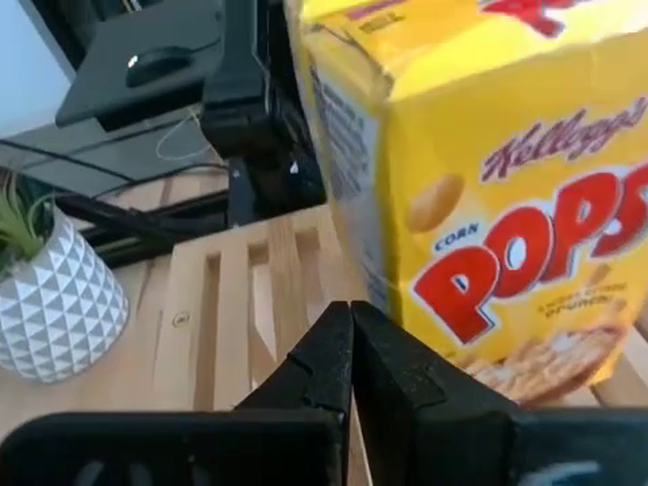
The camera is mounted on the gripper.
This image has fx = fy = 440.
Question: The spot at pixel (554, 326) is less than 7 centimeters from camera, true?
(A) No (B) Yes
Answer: (A) No

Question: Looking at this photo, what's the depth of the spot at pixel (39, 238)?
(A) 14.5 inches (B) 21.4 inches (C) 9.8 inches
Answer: (A) 14.5 inches

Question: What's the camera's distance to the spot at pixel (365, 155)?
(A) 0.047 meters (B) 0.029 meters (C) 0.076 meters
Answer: (C) 0.076 meters

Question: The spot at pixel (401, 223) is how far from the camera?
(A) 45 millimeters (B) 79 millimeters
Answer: (B) 79 millimeters

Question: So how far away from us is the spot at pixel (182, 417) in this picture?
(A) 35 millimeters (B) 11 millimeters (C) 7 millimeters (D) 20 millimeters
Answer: (A) 35 millimeters

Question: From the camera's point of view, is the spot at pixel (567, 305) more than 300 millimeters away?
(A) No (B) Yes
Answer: (A) No

